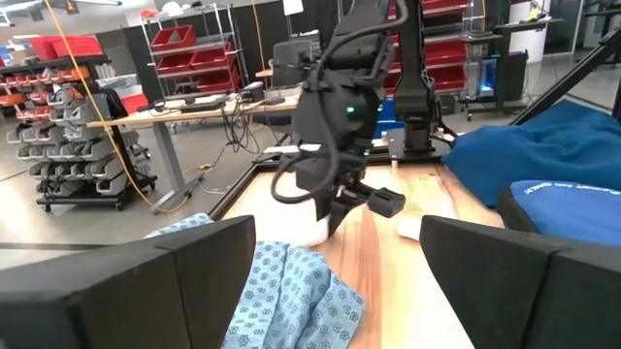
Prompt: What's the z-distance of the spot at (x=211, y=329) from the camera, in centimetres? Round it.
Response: 8 cm or so.

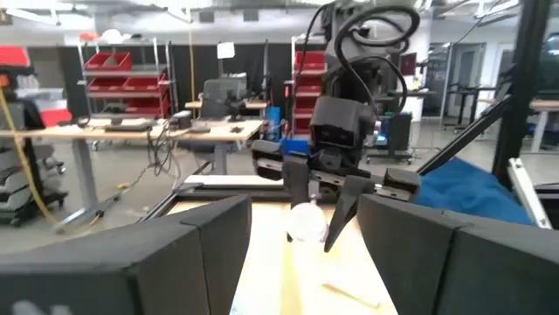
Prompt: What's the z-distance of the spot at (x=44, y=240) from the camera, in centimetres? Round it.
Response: 206 cm or so.

